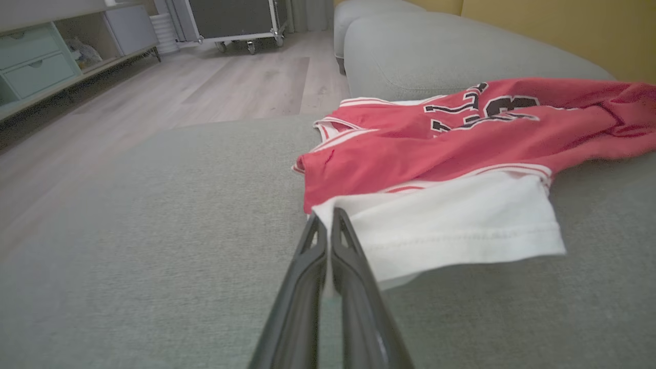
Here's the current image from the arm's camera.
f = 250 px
1. Estimate the real-world distance between the surface at [533, 116] and the surface at [170, 77].
About 2.35 metres.
2. Identify whichever of the surface at [533, 116] and the surface at [329, 334] lies farther from the camera.
The surface at [533, 116].
3. Tell me how far into the scene the surface at [83, 135] sits, measured from the camera.
About 1.23 metres.
4. I'm trying to figure out if the surface at [456, 64] or the surface at [168, 38] is closer to the camera. Which?
The surface at [456, 64].
5. How far into the scene is the surface at [215, 34], counting from the camera?
About 2.15 metres.
6. What distance is the surface at [170, 77] from the camera at?
About 1.90 metres.
7. What is the distance between the surface at [83, 135] and the surface at [456, 64], measured point to point?
About 1.68 metres.
